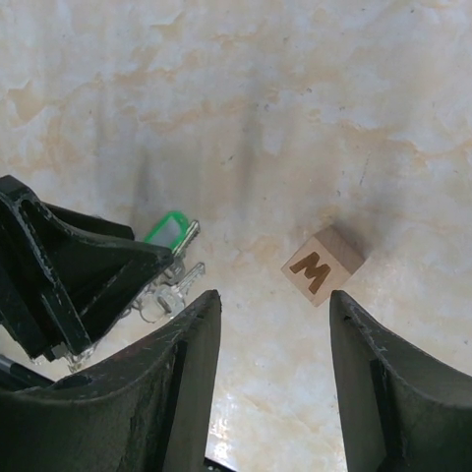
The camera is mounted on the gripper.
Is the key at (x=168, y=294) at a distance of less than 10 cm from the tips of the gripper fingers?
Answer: nope
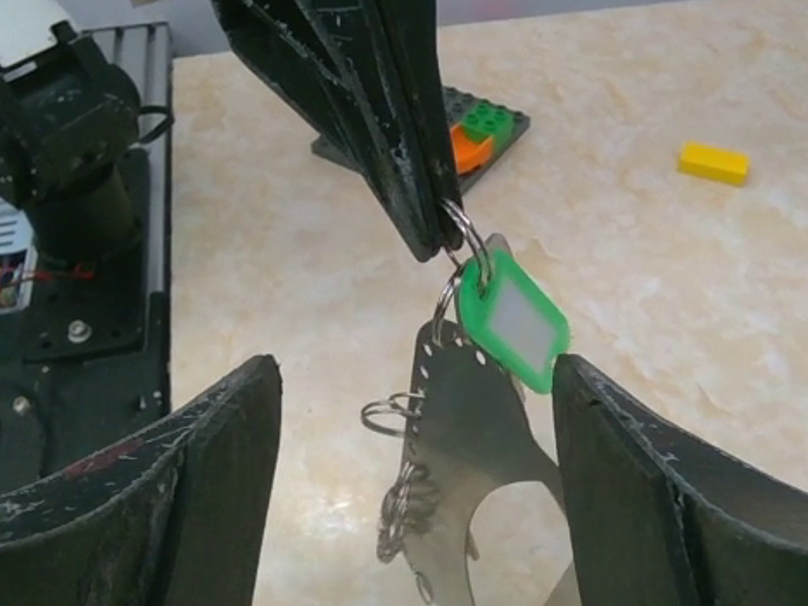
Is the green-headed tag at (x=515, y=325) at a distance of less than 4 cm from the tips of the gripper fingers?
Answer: yep
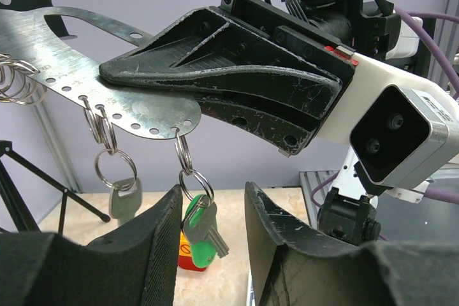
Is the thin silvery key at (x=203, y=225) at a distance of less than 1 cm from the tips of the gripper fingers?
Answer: nope
